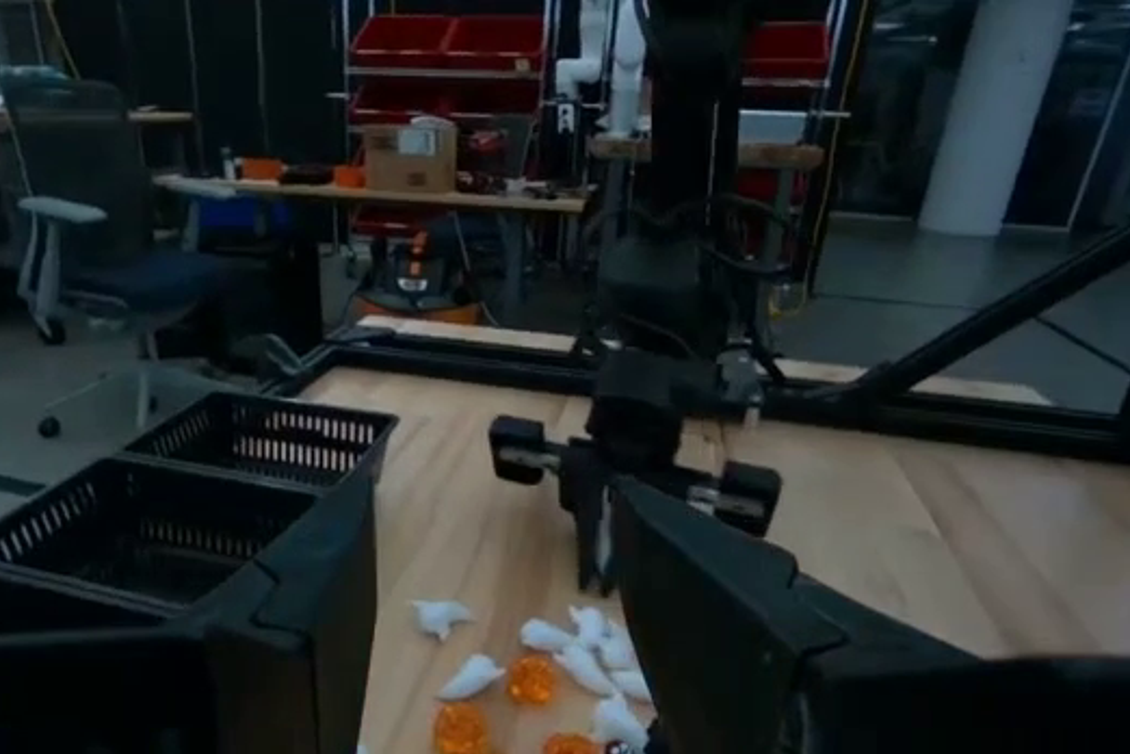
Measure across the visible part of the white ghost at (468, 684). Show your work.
Real size: about 2.6 cm
Edges: (452, 701), (491, 661)
Size in the image = sqrt((491 - 452)^2 + (701 - 661)^2) = 56 px
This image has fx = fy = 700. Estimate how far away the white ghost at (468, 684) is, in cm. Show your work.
Depth = focal length * real size / size in the image = 700 * 2.6 / 56 = 32.5 cm
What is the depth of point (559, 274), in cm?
358.9
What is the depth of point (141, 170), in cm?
262.8
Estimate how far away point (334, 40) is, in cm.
420.5
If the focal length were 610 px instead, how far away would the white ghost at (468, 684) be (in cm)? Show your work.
Depth = focal length * real size / size in the image = 610 * 2.6 / 56 = 28.3 cm
